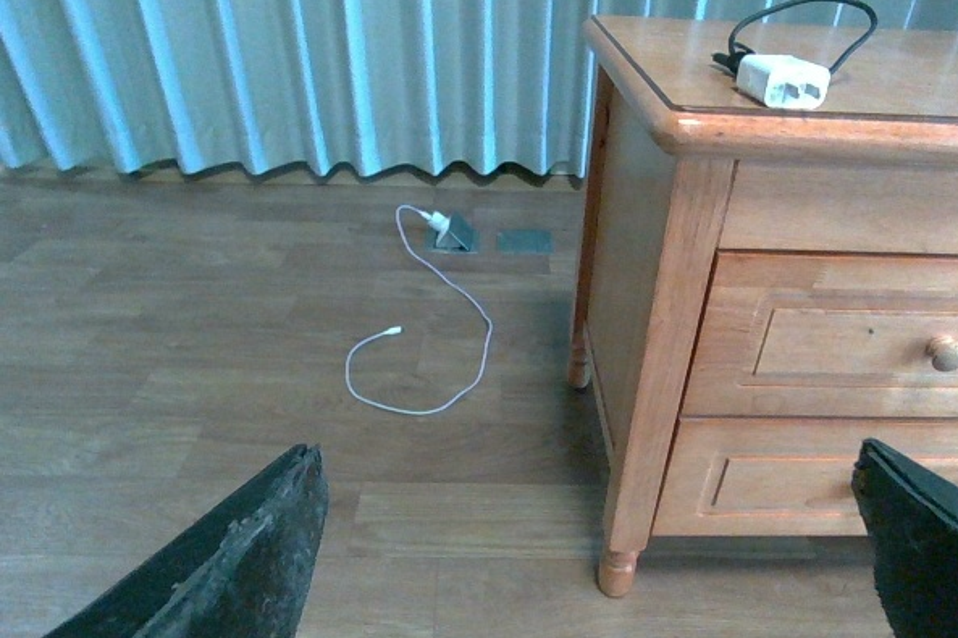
[request] The drawer seen at (810, 333) sits on which side of the fingers, left or right?
[reply] right
[request] Give the along-axis distance from the fingertip plane to the drawer seen at (810, 333). (in centimetres)
[reply] about 34.2 centimetres
